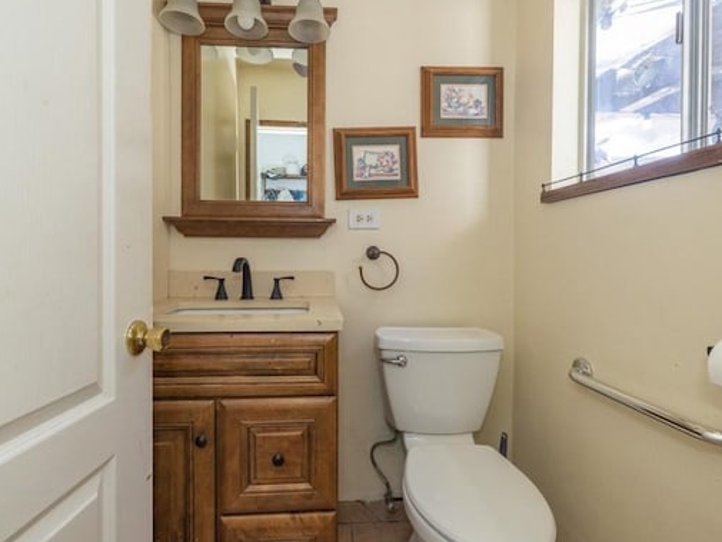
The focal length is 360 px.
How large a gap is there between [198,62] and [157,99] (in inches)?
9.0

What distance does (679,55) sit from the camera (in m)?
0.97

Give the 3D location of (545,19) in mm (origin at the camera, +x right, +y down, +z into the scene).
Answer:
(653, -901, 1324)

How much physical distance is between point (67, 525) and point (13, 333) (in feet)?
0.98

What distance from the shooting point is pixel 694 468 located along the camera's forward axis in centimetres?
83

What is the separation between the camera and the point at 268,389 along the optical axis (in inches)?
39.4

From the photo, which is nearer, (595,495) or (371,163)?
(595,495)

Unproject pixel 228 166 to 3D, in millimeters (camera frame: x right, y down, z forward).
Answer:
(-527, -413, 1388)

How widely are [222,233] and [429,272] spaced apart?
85 cm

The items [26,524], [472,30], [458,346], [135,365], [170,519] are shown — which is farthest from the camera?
[472,30]

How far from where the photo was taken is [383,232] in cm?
148

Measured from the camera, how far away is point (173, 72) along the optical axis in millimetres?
1348

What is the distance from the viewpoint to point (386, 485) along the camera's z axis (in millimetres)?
1477

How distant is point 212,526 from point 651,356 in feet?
3.96

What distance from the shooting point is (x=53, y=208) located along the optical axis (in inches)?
17.9

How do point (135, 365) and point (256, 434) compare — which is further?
point (256, 434)

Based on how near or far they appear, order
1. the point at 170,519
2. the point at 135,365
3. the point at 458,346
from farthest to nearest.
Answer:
1. the point at 458,346
2. the point at 170,519
3. the point at 135,365

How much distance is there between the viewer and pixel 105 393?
1.87 ft

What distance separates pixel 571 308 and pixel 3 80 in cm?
138

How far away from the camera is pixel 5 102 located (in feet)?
1.27

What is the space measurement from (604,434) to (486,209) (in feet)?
2.82

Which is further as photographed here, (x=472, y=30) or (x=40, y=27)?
(x=472, y=30)

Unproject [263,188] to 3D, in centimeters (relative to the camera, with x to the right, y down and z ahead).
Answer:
(-39, -33, 140)
